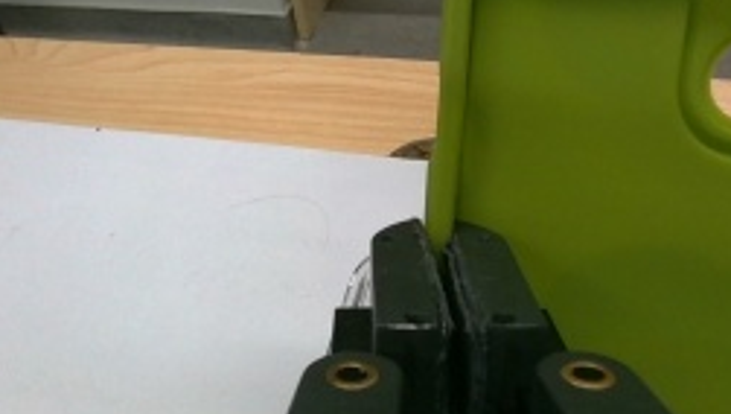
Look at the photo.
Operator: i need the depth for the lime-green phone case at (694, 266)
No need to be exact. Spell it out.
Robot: Four inches
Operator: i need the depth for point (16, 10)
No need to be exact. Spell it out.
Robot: Sixty-two inches
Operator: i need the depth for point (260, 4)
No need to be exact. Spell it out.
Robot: Fifty-seven inches
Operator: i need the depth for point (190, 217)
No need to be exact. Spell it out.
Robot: Nine inches
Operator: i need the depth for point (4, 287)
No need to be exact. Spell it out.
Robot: Nine inches
